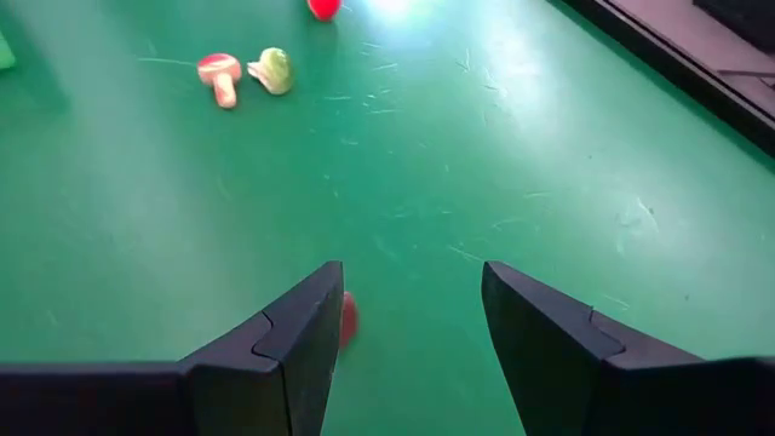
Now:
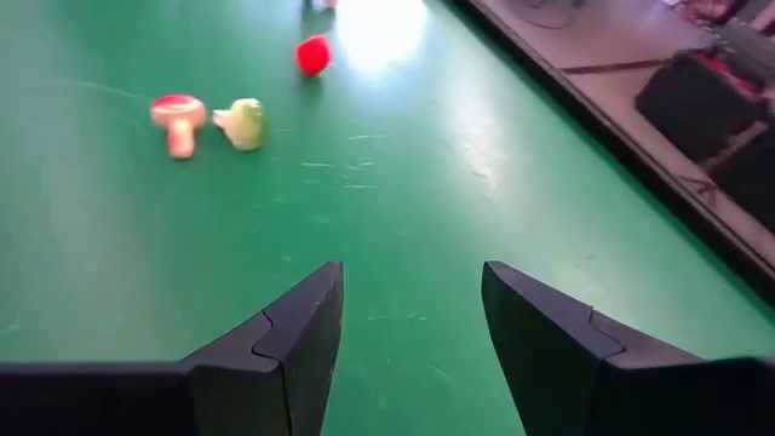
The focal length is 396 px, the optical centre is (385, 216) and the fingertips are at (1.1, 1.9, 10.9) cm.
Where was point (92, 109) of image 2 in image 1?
[149, 79]
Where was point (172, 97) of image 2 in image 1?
[212, 56]
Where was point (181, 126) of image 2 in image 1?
[223, 80]
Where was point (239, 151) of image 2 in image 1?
[273, 95]
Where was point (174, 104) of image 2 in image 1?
[215, 62]
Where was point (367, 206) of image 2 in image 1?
[391, 127]
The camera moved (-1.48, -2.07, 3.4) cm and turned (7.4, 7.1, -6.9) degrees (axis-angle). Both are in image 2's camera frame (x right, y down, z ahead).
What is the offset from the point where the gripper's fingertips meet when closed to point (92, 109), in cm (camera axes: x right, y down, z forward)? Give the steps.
Match in image 1: (149, 79)
Lens distortion: small, but there's too little parallax to triangulate reliably
Depth ≈ 22.9 cm
Right of the camera ≈ -17.2 cm
Down from the camera ≈ -6.3 cm
From the fingertips = (right, down, depth) - fingertips = (-17.2, -6.3, 22.9) - (1.1, 1.9, 10.9) = (-18.3, -8.2, 12.0) cm
Between the fingers? no
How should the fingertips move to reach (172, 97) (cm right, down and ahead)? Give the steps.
Match in image 1: (212, 56)
Lens distortion: small, but there's too little parallax to triangulate reliably
Depth ≈ 22.4 cm
Right of the camera ≈ -12.2 cm
Down from the camera ≈ -6.8 cm
From the fingertips = (right, down, depth) - fingertips = (-12.2, -6.8, 22.4) - (1.1, 1.9, 10.9) = (-13.3, -8.7, 11.5) cm
Between the fingers? no
